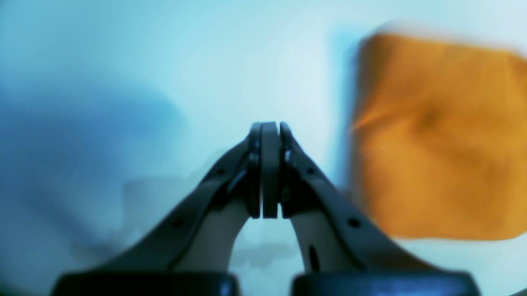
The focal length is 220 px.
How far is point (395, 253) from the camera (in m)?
0.053
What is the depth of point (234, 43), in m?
0.173
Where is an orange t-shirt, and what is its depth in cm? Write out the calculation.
Pixel: (437, 140)
Edges: (438, 238), (440, 41)
Size in the image = √((440 − 438)² + (238 − 41)²) = 197 px
Real size ≈ 15.7 cm
Depth = focal length × real size ÷ size in the image = 220 × 15.7 ÷ 197 = 17.5 cm
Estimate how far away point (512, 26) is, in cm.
18.0
